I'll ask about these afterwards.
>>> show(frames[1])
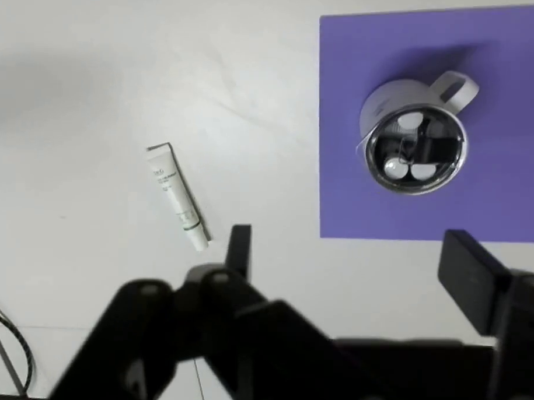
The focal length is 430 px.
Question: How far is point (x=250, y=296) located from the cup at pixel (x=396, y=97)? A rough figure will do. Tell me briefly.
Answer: Around 0.32 m, point to point.

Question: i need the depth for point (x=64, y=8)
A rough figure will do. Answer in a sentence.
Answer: It's about 0.45 m away.

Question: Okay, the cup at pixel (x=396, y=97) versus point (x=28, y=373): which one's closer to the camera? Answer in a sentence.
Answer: The cup at pixel (x=396, y=97) is closest.

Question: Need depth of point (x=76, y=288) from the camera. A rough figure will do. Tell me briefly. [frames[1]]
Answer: Looks like 0.64 m.

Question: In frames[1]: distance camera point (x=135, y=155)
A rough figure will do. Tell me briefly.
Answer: Estimated at 0.52 m.

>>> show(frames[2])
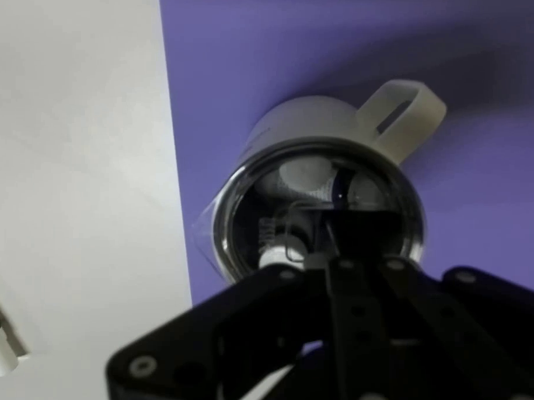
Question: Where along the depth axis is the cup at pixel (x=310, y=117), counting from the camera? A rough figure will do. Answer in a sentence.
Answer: The cup at pixel (x=310, y=117) sits about 0.19 m away.

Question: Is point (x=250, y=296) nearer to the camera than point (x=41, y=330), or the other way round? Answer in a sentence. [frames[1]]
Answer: Point (x=250, y=296) is closer.

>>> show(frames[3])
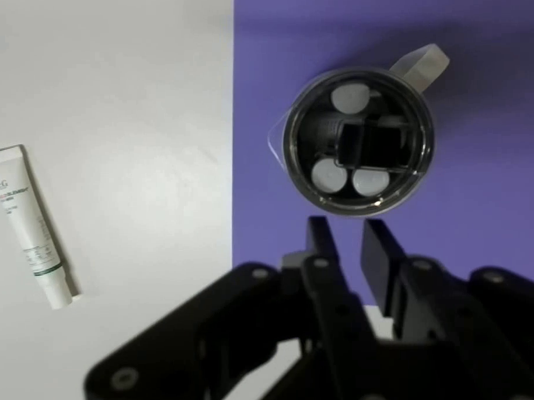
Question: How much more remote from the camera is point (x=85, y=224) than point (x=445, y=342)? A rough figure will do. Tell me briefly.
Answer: About 0.28 m.

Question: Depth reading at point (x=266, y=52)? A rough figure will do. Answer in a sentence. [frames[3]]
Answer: The depth is 0.32 m.

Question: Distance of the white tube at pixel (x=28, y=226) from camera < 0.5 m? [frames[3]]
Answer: yes

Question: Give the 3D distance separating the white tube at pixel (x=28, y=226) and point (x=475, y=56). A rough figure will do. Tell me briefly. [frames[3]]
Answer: About 0.38 m, straight-line.

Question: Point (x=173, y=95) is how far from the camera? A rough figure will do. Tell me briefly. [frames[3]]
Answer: 0.34 m, roughly.

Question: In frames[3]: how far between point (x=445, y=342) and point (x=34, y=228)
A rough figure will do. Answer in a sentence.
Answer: It's about 0.36 m.

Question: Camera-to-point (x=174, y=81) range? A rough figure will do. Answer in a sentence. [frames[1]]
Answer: I'd say 0.47 m.

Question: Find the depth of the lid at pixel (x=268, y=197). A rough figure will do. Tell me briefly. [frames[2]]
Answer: Maybe 0.18 m.

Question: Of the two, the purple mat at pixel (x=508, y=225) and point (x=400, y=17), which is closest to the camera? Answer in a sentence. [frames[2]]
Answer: That's point (x=400, y=17).

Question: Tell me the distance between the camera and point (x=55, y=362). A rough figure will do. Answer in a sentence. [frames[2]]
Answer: Point (x=55, y=362) sits about 0.35 m away.

